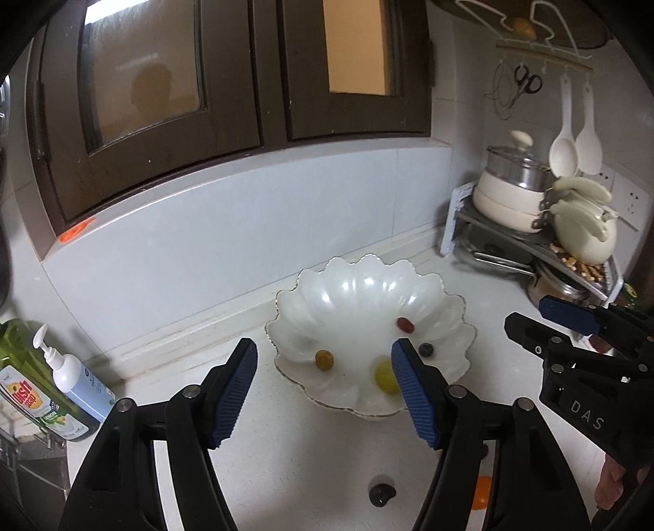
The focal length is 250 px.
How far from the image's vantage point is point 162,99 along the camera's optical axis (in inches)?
9.15

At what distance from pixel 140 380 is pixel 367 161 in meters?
0.534

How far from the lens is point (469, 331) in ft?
0.980

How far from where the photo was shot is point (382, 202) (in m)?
0.444

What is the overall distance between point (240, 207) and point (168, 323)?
214 mm

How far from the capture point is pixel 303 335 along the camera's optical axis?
1.227 ft

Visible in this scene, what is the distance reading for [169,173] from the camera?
0.291m

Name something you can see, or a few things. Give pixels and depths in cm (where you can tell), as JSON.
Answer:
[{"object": "green apple", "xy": [384, 377], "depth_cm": 28.6}, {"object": "white scalloped bowl", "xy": [360, 294], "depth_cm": 43.7}, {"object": "dark fruit", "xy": [381, 494]}, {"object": "red grape", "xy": [405, 324], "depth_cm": 37.6}, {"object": "yellow-brown fruit", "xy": [324, 360], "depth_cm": 32.6}, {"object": "blueberry", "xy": [426, 349], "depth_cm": 33.6}]

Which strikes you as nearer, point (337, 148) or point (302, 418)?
point (302, 418)

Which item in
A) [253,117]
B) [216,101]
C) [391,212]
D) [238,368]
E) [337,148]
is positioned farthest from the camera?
[391,212]

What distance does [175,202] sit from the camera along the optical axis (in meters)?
0.261

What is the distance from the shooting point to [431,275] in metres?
0.393

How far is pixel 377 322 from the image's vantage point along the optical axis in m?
0.403

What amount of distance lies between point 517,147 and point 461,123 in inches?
6.12

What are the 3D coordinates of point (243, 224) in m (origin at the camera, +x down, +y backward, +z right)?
(-0.072, -0.329, -0.112)

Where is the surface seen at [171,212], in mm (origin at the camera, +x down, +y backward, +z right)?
(-80, -264, -191)

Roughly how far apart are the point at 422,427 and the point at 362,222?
1.335ft

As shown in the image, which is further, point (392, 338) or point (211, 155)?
point (392, 338)
